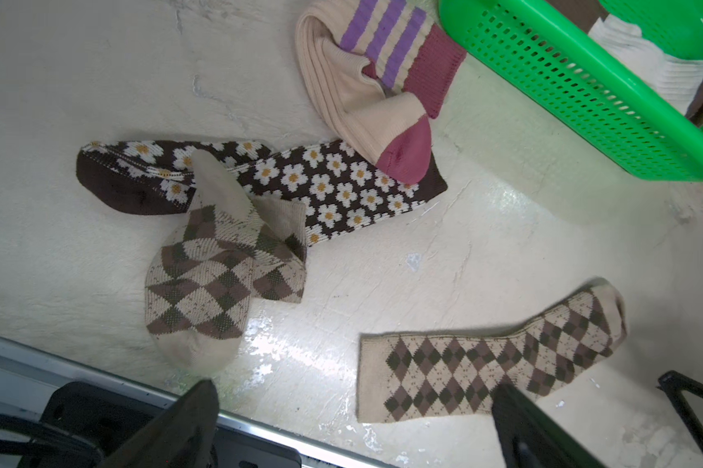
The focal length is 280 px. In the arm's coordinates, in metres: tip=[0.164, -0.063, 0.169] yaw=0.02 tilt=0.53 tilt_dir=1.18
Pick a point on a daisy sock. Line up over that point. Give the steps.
Daisy sock: at (322, 185)
Spot straight below the gripper: (324, 304)
Gap right in the picture ≈ -0.002 m
Gap up in the picture ≈ 0.095 m
Picture right, in the arm's axes = (cos(yaw), sin(yaw)) = (cos(0.02), sin(0.02)) = (1.000, 0.020)
Picture up, in the arm's axes = (-sin(yaw), cos(yaw)) = (-0.020, 1.000)
Move = gap right * picture right + gap up * picture up = -0.002 * (1.000, 0.020) + 0.095 * (-0.020, 1.000) = (-0.004, 0.095) m
Goal = tip + move = (0.164, -0.063) + (-0.004, 0.095) = (0.160, 0.032) m
Distance to move = sqrt((-0.004)^2 + 0.095^2) = 0.095 m
Lined up before the move (within 0.02 m)? 0.095 >= 0.02, so no
